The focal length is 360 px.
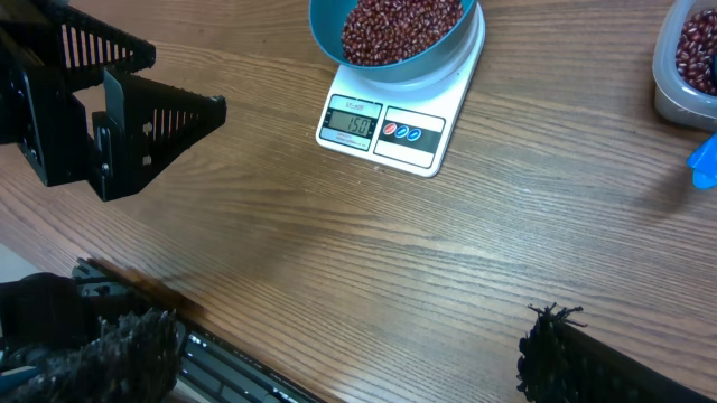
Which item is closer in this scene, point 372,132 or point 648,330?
point 648,330

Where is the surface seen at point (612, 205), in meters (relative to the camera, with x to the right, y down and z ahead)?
(0.231, 0.005, 0.324)

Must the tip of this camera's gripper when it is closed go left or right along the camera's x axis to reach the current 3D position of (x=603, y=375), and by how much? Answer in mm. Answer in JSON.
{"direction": "right", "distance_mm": 47}

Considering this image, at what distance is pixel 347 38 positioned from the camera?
39.3cm

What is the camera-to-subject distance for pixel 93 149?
0.197 meters

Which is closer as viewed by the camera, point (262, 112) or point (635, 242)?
point (635, 242)

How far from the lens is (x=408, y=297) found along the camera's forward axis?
1.225 feet

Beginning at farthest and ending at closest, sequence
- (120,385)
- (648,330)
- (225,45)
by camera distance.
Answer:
(225,45)
(648,330)
(120,385)

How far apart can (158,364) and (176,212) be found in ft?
1.559

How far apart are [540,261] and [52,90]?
1.220 ft

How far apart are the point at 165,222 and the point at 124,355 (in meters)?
0.497

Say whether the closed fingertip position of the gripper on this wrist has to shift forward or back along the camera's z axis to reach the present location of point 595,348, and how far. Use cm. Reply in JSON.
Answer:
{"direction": "back", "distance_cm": 2.2}

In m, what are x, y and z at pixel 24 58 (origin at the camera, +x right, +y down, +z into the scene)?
(-0.154, -0.066, 0.168)

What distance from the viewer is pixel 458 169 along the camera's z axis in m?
0.380

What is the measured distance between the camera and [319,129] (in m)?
0.435

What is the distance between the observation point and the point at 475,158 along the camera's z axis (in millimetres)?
376

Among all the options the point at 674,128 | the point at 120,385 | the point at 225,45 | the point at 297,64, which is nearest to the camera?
the point at 120,385

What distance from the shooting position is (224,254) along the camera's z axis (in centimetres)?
46.7

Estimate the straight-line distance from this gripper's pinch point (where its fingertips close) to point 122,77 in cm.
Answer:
16.7

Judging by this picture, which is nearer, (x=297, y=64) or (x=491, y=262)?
(x=491, y=262)

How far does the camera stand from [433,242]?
375mm

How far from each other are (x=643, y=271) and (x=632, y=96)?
160 millimetres

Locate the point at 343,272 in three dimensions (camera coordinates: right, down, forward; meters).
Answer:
(-0.013, 0.081, 0.404)

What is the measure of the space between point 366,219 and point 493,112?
0.176m

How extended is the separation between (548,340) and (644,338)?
0.972 feet

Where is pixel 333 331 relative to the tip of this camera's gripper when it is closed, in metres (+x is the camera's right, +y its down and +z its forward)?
(-0.024, 0.109, 0.300)

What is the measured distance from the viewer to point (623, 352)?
0.983ft
